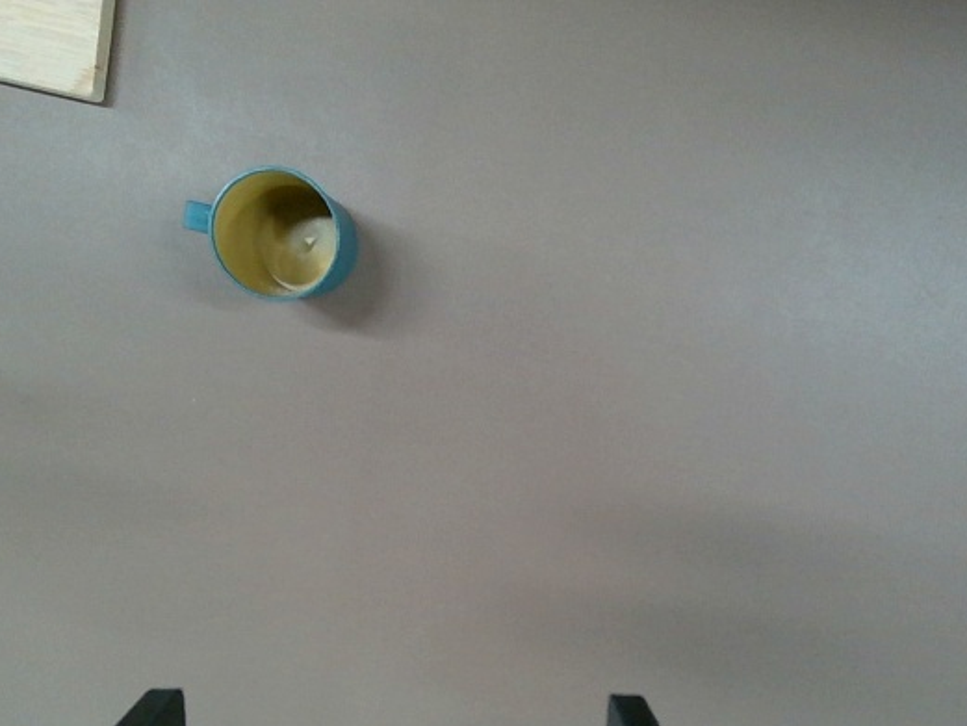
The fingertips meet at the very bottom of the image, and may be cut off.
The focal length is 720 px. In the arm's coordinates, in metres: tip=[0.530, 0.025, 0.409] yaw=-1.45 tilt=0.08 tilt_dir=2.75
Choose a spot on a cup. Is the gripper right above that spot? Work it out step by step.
Cup: pixel (283, 236)
Going straight down, the gripper lands at: (451, 428)
Gap right in the image ≈ -0.124 m
Gap up in the image ≈ 0.148 m
Image right, in the arm's axes = (cos(yaw), sin(yaw)) = (cos(-1.45), sin(-1.45)) = (0.121, -0.993)
Image up, in the arm's axes = (-sin(yaw), cos(yaw)) = (0.993, 0.121)
Move = gap right * image right + gap up * image up = -0.124 * (0.121, -0.993) + 0.148 * (0.993, 0.121) = (0.132, 0.141) m
Goal = tip + move = (0.530, 0.025) + (0.132, 0.141) = (0.662, 0.166) m
Length of the move = sqrt(0.132^2 + 0.141^2) = 0.193 m
Lined up (within 0.02 m)? 0.193 >= 0.02, so no
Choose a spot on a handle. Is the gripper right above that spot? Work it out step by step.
Handle: pixel (195, 212)
Going straight down, the gripper lands at: (451, 428)
Gap right in the image ≈ -0.165 m
Gap up in the image ≈ 0.157 m
Image right, in the arm's axes = (cos(yaw), sin(yaw)) = (cos(-1.45), sin(-1.45)) = (0.121, -0.993)
Image up, in the arm's axes = (-sin(yaw), cos(yaw)) = (0.993, 0.121)
Move = gap right * image right + gap up * image up = -0.165 * (0.121, -0.993) + 0.157 * (0.993, 0.121) = (0.136, 0.183) m
Goal = tip + move = (0.530, 0.025) + (0.136, 0.183) = (0.666, 0.208) m
Length of the move = sqrt(0.136^2 + 0.183^2) = 0.228 m
Lined up (within 0.02 m)? 0.228 >= 0.02, so no
